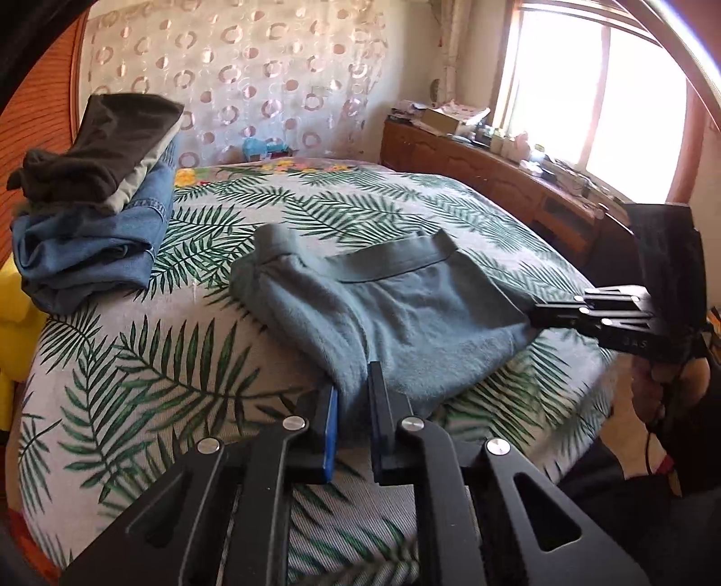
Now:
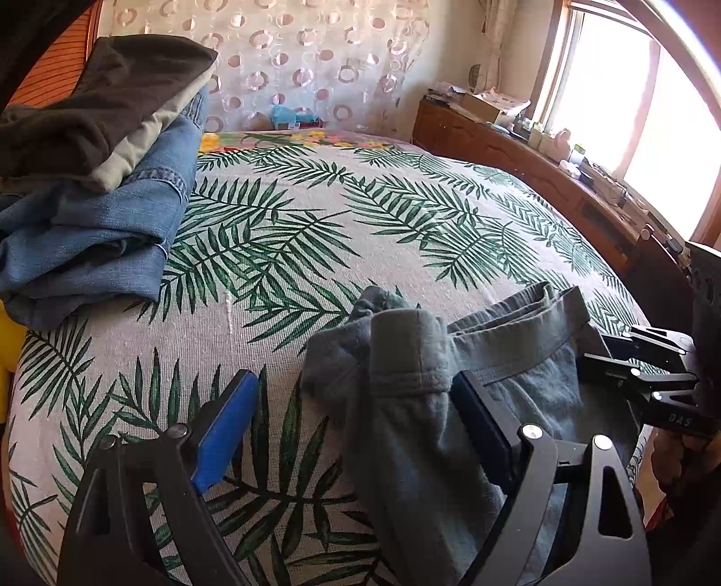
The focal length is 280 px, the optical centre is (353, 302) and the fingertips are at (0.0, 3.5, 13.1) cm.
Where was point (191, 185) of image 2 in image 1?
[170, 212]
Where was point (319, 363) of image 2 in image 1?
[250, 314]
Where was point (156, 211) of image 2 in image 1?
[146, 227]
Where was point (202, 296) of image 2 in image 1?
[177, 283]
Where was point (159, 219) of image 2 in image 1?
[148, 233]
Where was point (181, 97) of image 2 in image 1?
[159, 147]
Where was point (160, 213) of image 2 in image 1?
[149, 229]
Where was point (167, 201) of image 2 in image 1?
[153, 220]
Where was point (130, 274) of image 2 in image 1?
[129, 269]
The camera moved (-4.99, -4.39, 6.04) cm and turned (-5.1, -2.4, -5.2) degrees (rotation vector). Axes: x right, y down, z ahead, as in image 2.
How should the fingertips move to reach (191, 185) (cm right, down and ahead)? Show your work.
Same point in image 1: (170, 212)
Lens distortion: too large to triangulate
Depth by eye ≈ 19.7 cm
Right of the camera ≈ -14.1 cm
Down from the camera ≈ -10.1 cm
Offset = (right, down, depth) - fingertips = (-14.1, -10.1, 19.7) - (0.0, 3.5, 13.1) = (-14.1, -13.6, 6.6) cm
Between the fingers? no
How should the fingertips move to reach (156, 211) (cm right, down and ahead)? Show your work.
Same point in image 1: (146, 227)
Lens distortion: too large to triangulate
Depth by eye ≈ 12.1 cm
Right of the camera ≈ -11.1 cm
Down from the camera ≈ -5.1 cm
Offset = (right, down, depth) - fingertips = (-11.1, -5.1, 12.1) - (0.0, 3.5, 13.1) = (-11.1, -8.6, -1.0) cm
Between the fingers? no
